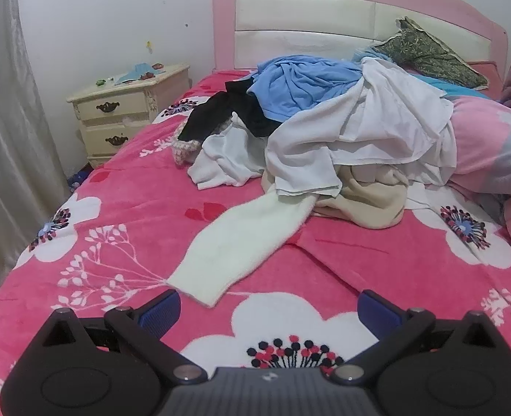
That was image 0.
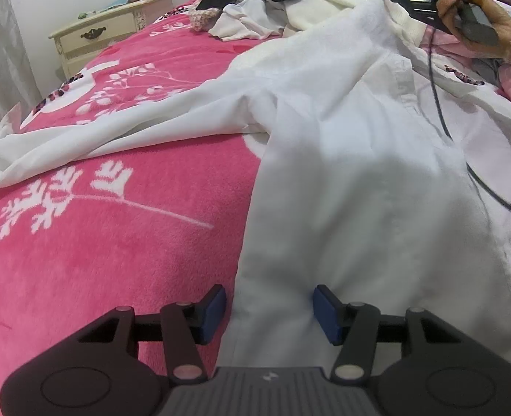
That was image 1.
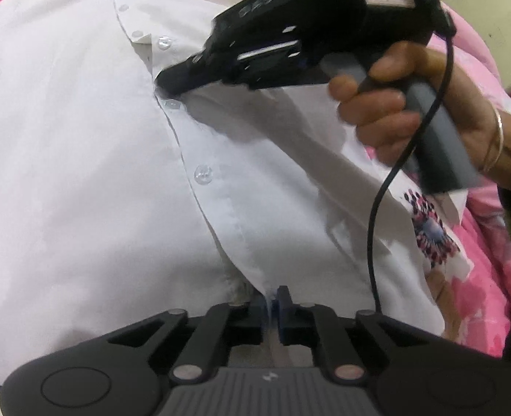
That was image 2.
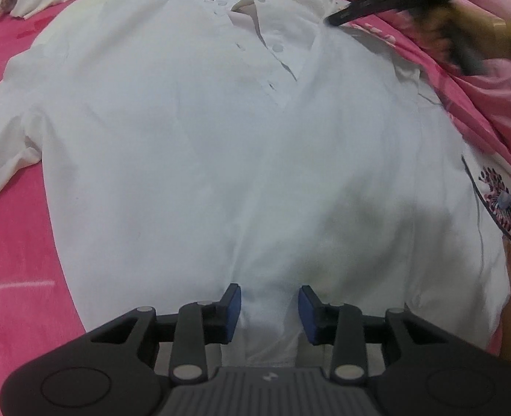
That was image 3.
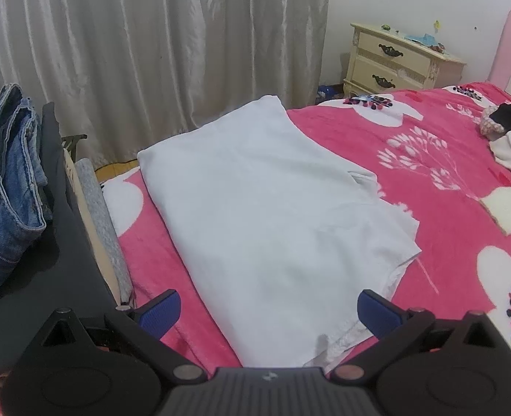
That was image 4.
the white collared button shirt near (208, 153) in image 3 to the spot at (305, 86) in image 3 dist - 11.8cm.
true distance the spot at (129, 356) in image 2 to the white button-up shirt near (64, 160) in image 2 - 12.4cm.
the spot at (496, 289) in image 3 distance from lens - 20.6cm.
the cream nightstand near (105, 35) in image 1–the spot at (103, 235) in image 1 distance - 128.4cm.
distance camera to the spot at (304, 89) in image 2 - 25.9cm.
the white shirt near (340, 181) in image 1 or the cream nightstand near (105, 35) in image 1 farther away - The cream nightstand.
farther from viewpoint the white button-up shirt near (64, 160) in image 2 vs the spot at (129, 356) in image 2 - The white button-up shirt near (64, 160) in image 2.
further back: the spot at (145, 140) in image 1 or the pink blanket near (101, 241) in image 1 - The spot at (145, 140) in image 1.
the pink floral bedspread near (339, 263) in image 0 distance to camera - 34.4cm.
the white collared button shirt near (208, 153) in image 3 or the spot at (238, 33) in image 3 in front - The white collared button shirt near (208, 153) in image 3.
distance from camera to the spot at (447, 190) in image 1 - 18.1cm.
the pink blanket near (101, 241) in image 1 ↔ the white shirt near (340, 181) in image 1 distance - 17.6cm.
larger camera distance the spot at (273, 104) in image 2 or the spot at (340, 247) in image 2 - The spot at (273, 104) in image 2.
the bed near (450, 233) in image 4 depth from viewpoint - 28.6cm.
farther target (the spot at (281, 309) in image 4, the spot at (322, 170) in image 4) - The spot at (322, 170) in image 4.
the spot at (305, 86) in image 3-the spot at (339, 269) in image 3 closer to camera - The spot at (339, 269) in image 3.
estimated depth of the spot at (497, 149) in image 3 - 30.9cm.
